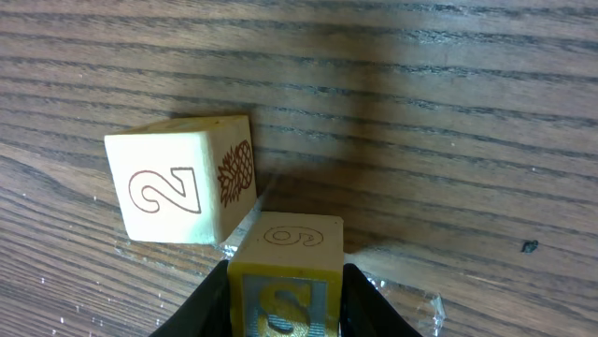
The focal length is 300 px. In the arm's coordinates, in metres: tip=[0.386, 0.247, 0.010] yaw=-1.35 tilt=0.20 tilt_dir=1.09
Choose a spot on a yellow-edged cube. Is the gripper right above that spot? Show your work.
Yellow-edged cube: pixel (284, 271)
Where the gripper would land: (295, 278)
Offset right in the image ≈ 0.000 m
Offset up in the image ≈ 0.013 m
Image right, in the arm's axes = (cos(yaw), sin(yaw)) = (cos(-1.35), sin(-1.35)) = (0.219, -0.976)
Image up, in the arm's axes = (-sin(yaw), cos(yaw)) = (0.976, 0.219)
Move = offset right × image right + offset up × image up = 0.000 × (0.219, -0.976) + 0.013 × (0.976, 0.219) = (0.013, 0.003) m
New position = tip + move = (0.386, 0.247) + (0.013, 0.003) = (0.399, 0.250) m
Length of the move = √(0.013² + 0.003²) = 0.013 m
Lined up (within 0.02 m)? 0.013 < 0.02, so yes
